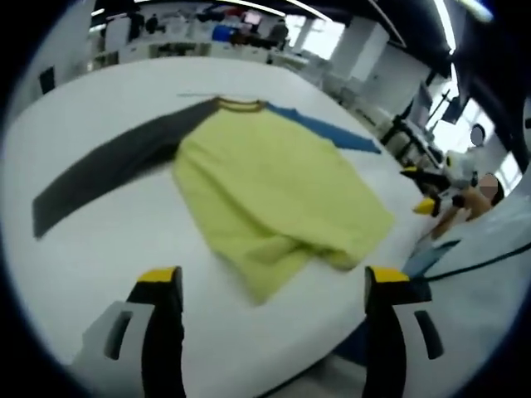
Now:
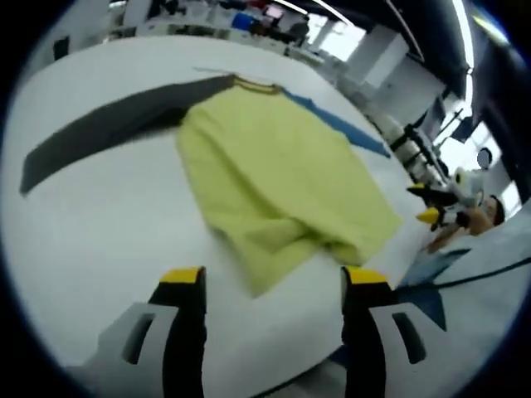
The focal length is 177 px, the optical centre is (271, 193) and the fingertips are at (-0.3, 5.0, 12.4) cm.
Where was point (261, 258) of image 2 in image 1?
[260, 271]
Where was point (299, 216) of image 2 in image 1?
[290, 233]
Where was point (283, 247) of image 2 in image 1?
[278, 259]
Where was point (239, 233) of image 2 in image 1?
[239, 253]
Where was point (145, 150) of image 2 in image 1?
[146, 188]
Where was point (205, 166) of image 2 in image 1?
[201, 196]
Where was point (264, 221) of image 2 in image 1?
[260, 240]
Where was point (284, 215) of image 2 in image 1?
[277, 233]
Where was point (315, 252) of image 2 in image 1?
[309, 260]
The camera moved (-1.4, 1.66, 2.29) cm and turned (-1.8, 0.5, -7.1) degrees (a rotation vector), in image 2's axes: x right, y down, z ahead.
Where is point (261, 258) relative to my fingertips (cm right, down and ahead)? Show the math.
Same point in image 1: (260, 271)
Lens distortion: too large to triangulate
Depth by eye ≈ 15.1 cm
Right of the camera ≈ -0.9 cm
Down from the camera ≈ 5.8 cm
From the fingertips = (right, down, depth) − fingertips = (-0.9, 5.8, 15.1) − (-0.3, 5.0, 12.4) = (-0.6, 0.8, 2.7) cm
Would the fingertips close on that exact spot? no
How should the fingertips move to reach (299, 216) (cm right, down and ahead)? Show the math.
Same point in image 1: (290, 233)
Lens distortion: small
With the camera's turn undone = (290, 233) rotated by (1.8, -0.5, 7.1) degrees = (284, 229)
Shift in x = 284 − 299 = -15 px
Pixels from centre = 284 − 271 = 13 px
Depth = (focal length × move right − pixels from centre × move ahead) / shift = (177 × (-1.4) − 13 × 2.29) / (-15) = (-247.8 − 29.77) / (-15) = -277.57 / (-15) = 18.5 cm
Right of the camera = (x − centre x) × depth / focal length = (299 − 271) × 18.5 / 177 = 2.9 cm
Down from the camera = (y − centre y) × depth / focal length = (216 − 193) × 18.5 / 177 = 2.4 cm
From the fingertips = (right, down, depth) − fingertips = (2.9, 2.4, 18.5) − (-0.3, 5.0, 12.4) = (3.2, -2.6, 6.1) cm
Would the fingertips close on that exact spot? no
